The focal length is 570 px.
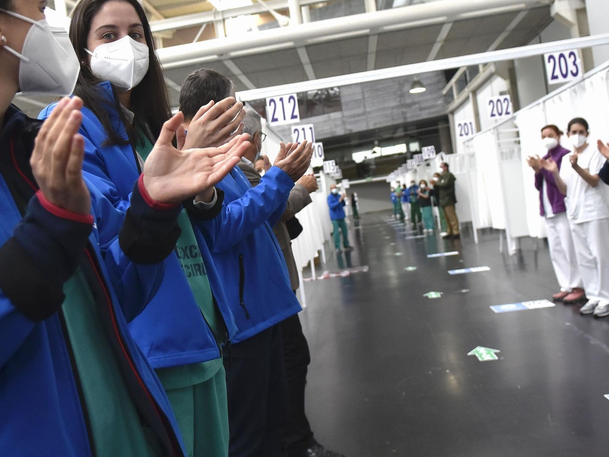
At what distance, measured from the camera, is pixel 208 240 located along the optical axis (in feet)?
5.60

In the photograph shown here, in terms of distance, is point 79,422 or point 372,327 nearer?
point 79,422

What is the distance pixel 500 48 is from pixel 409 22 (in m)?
5.54

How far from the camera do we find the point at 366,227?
26269 millimetres

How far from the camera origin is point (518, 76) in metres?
16.0

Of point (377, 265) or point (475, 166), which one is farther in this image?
point (475, 166)

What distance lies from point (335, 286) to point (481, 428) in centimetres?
624

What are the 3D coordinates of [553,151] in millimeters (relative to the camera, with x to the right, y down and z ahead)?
(2721, -841, 6214)

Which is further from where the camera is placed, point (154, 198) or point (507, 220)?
point (507, 220)

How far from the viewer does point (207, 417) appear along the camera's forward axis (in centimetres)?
134

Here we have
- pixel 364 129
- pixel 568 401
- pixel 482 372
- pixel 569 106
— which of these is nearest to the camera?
pixel 568 401

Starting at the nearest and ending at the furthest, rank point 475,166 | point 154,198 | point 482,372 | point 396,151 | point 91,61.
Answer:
point 154,198
point 91,61
point 482,372
point 475,166
point 396,151

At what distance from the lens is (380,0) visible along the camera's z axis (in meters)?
11.8

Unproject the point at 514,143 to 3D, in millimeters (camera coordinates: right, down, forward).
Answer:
(4539, -1842, 12307)

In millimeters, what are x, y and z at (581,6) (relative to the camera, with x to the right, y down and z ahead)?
(5290, -4227, 10865)

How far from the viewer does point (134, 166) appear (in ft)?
4.51

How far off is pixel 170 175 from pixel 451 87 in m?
26.7

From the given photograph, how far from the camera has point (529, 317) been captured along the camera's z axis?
5624mm

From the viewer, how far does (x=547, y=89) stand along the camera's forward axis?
14.2 metres

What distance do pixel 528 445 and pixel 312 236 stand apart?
8.48m

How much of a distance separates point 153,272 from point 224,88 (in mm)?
1075

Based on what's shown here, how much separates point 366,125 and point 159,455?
91.6ft

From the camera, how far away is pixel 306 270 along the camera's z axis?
1232 cm
